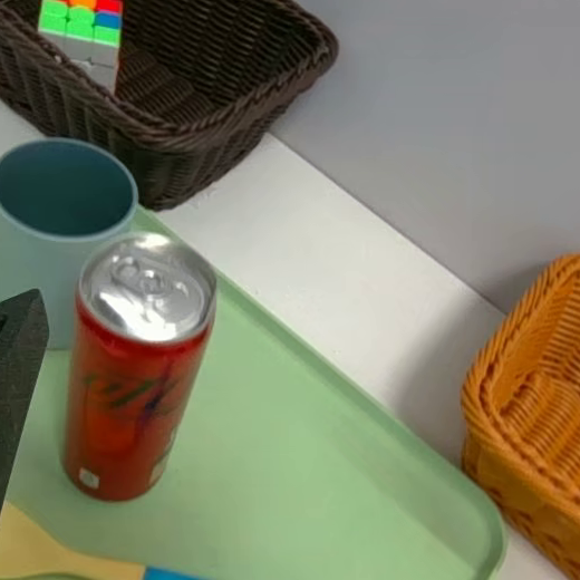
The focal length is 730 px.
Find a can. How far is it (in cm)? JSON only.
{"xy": [145, 301], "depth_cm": 28.1}
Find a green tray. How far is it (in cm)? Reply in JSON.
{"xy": [309, 508], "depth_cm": 41.5}
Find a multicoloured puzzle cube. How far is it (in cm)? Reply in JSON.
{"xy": [80, 17], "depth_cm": 49.8}
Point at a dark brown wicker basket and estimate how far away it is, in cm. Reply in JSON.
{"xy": [230, 50], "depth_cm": 56.2}
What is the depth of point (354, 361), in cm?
49.1
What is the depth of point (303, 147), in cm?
60.2
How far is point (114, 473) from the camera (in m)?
0.353
